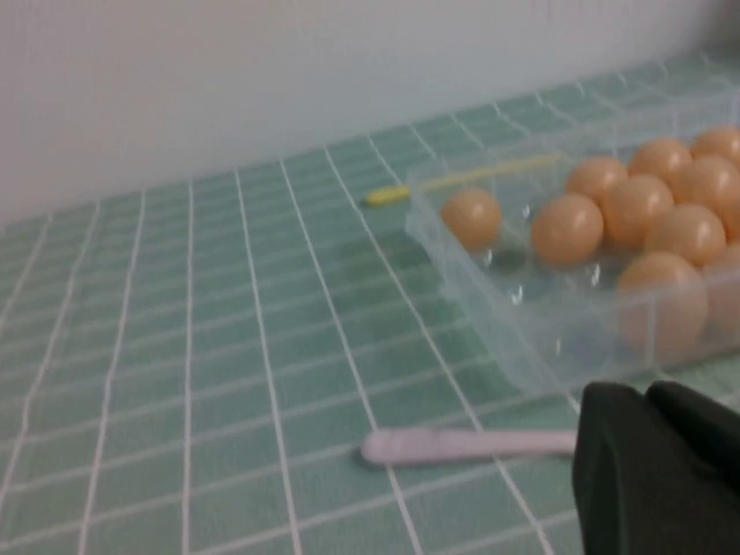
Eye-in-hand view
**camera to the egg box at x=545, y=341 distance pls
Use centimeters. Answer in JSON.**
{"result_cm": 33.8}

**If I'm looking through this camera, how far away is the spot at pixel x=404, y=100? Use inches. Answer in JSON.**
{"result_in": 30.1}

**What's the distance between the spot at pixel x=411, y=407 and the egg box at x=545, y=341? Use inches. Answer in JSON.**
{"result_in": 3.4}

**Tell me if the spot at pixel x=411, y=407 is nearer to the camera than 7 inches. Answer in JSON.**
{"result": false}

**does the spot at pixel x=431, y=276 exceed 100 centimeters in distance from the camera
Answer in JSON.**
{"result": false}

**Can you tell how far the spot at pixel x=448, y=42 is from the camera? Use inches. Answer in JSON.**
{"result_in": 29.1}

